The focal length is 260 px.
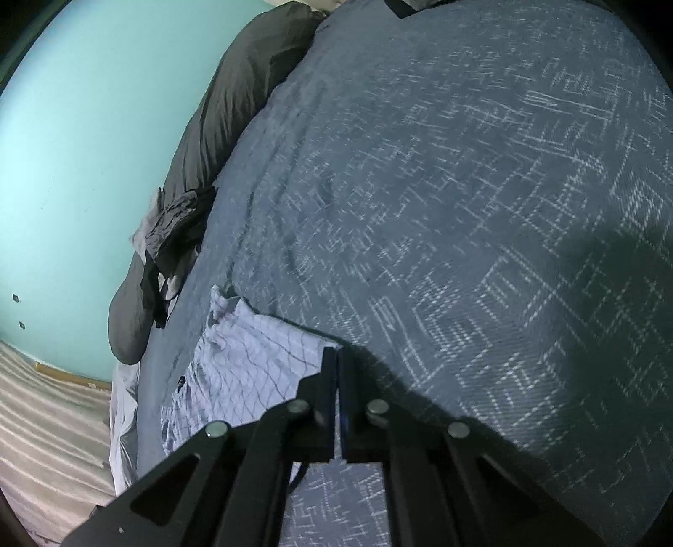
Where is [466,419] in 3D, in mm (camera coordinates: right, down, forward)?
(44, 44, 72)

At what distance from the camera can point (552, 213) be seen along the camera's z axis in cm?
6.6

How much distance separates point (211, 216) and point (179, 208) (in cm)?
14.9

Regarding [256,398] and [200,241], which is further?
[200,241]

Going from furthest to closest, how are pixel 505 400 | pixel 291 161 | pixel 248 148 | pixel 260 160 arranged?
pixel 248 148
pixel 260 160
pixel 291 161
pixel 505 400

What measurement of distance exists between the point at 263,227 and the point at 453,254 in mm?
227

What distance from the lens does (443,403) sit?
0.264 feet

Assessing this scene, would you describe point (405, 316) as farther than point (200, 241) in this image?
No

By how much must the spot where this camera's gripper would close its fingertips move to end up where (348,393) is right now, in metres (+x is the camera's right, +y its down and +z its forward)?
(0.003, 0.001, -0.042)

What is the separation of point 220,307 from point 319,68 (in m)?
0.498

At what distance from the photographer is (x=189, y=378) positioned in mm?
282

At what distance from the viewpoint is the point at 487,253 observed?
8.5cm

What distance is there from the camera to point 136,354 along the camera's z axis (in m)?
1.010

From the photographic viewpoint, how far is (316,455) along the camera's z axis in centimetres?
6.6

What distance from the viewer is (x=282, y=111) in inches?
17.18

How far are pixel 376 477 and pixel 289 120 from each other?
47.1 cm

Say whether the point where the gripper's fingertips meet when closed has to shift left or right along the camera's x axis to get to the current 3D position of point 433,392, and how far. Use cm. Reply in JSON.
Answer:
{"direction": "right", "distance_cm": 3.5}

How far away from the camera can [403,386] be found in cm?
9.7

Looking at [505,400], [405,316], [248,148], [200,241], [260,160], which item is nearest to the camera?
[505,400]

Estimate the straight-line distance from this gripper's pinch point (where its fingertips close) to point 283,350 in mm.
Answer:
51

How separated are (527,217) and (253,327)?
0.202 meters

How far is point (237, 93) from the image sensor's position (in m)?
0.603

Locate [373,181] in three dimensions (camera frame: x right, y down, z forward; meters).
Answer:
(0.025, -0.071, 0.159)

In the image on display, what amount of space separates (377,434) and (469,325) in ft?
0.163

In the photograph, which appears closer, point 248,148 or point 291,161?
point 291,161

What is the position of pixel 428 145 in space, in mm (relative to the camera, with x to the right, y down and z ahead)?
(54, -84, 127)

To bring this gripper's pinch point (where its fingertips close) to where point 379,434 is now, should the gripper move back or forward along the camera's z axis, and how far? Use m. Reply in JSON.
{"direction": "back", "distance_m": 0.060}
